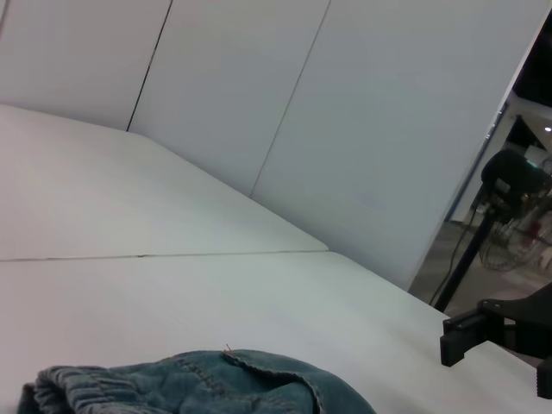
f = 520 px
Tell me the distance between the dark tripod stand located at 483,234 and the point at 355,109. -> ~84.3 centimetres
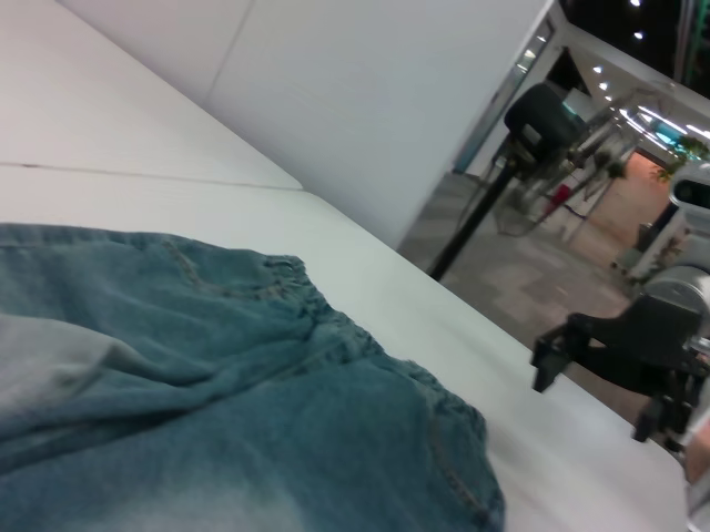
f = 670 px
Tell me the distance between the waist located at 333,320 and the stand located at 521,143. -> ~121.3 centimetres
